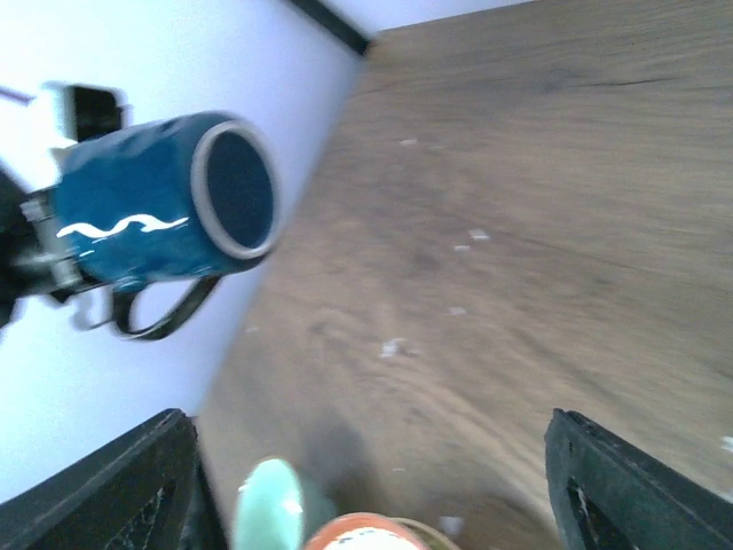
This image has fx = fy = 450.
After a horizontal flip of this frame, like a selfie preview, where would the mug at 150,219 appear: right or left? right
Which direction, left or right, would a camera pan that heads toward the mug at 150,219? left
